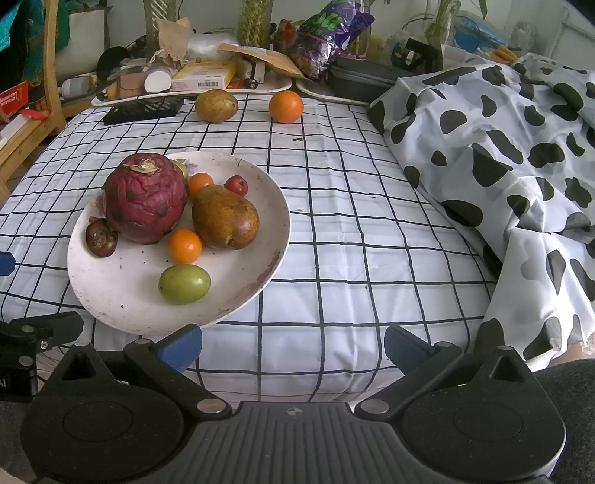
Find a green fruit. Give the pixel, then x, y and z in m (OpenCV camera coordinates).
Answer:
(184, 284), at (-0.078, 0.018, 0.187)

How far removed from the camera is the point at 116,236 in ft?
0.689

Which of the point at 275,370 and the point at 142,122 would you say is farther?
the point at 142,122

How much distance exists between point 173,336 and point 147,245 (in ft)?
0.512

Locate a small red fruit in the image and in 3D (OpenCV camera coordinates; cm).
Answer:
(236,185), at (-5.5, -6.9, 25.3)

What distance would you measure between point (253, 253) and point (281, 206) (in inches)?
1.90

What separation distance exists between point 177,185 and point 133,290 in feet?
0.310

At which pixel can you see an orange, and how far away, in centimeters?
(285, 107), 36.0 centimeters

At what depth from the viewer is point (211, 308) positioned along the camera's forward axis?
7.70 inches

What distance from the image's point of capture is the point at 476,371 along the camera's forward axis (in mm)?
71

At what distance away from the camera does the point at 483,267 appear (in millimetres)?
265

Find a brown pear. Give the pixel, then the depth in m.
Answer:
[225,218], 0.208 m

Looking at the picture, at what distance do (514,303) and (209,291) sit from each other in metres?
0.262

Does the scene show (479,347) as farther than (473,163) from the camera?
No

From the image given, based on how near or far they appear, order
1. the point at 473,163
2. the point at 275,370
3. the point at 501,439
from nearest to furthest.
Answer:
the point at 501,439, the point at 275,370, the point at 473,163

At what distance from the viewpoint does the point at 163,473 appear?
34 millimetres

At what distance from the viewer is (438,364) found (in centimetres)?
7.2

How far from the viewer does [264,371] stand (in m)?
0.192

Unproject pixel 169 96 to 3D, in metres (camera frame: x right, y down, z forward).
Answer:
(-0.231, -0.299, 0.411)

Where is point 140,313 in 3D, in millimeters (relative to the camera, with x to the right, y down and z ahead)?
(-117, 41, 186)

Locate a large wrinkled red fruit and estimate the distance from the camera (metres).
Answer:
[145, 197], 0.186 metres

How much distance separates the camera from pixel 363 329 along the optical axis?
8.33 inches

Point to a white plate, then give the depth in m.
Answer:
[123,294], 0.196 m
